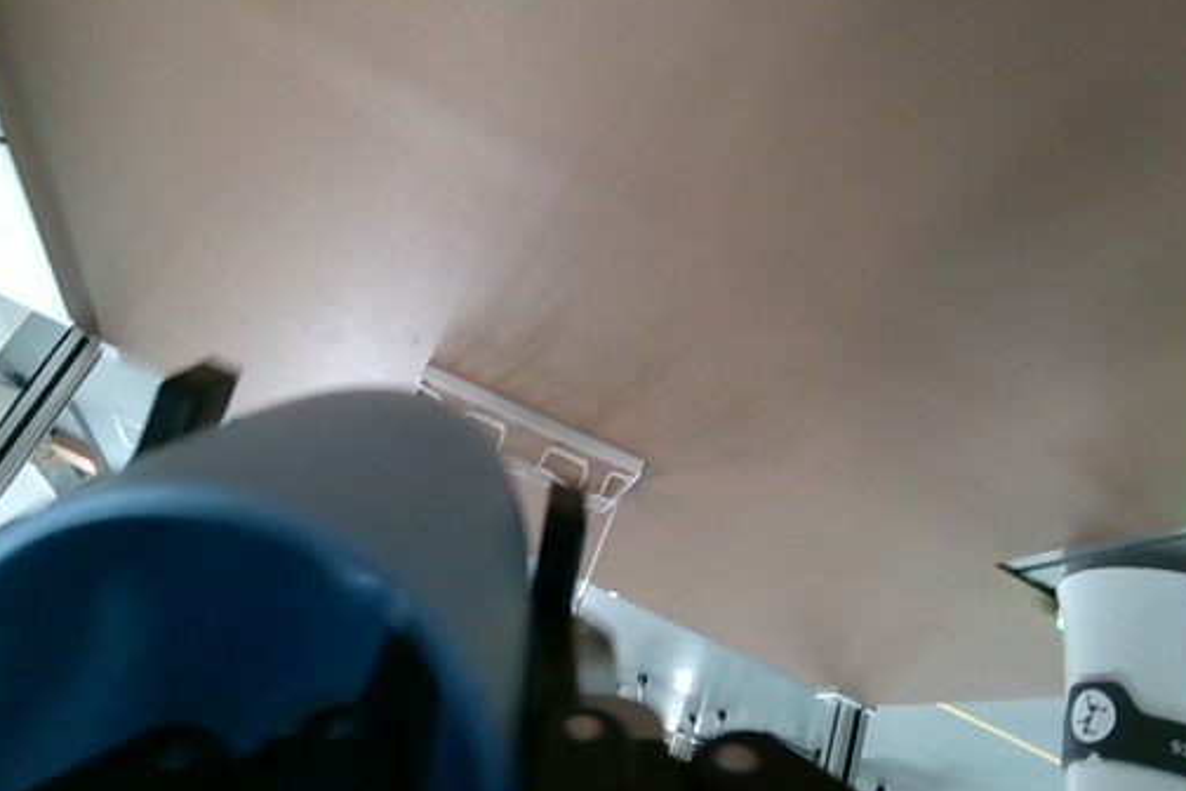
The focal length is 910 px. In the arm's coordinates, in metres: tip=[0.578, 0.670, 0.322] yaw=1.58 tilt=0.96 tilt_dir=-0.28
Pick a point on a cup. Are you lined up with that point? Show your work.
Cup: pixel (234, 632)
Going straight down, the gripper lands at: (533, 545)
Error right in the picture ≈ -0.054 m
Error up in the picture ≈ -0.023 m
Picture right, in the arm's axes = (cos(yaw), sin(yaw)) = (cos(1.58), sin(1.58)) = (-0.009, 1.000)
Picture up, in the arm's axes = (-sin(yaw), cos(yaw)) = (-1.000, -0.009)
Move = error right × picture right + error up × picture up = -0.054 × (-0.009, 1.000) + (-0.023) × (-1.000, -0.009) = (0.023, -0.054) m
New position = tip + move = (0.578, 0.670) + (0.023, -0.054) = (0.601, 0.616) m
Distance to move = √(0.023² + (-0.054)²) = 0.059 m
Lined up (within 0.02 m)? 0.059 ≥ 0.02, so no
